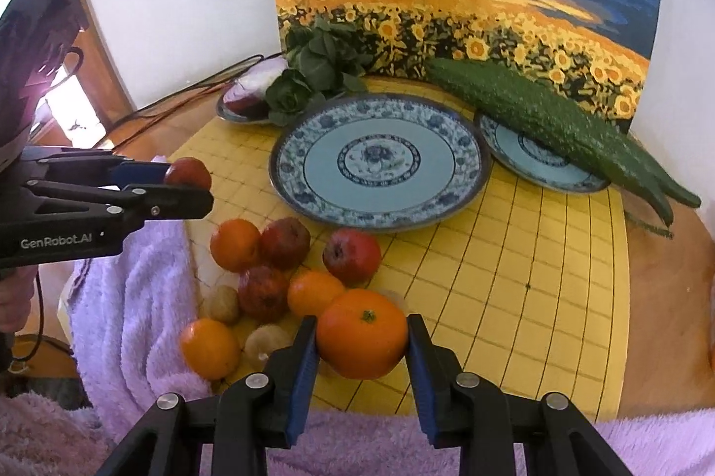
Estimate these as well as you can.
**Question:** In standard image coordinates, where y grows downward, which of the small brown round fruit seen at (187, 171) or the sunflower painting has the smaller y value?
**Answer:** the sunflower painting

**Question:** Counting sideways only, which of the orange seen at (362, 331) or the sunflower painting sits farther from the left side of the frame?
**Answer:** the sunflower painting

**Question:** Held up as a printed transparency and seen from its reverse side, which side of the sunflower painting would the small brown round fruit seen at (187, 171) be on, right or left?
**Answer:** right

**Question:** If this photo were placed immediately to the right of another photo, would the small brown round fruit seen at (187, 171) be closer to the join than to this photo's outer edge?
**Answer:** yes

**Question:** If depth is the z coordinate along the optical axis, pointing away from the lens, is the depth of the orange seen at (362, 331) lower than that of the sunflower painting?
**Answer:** yes

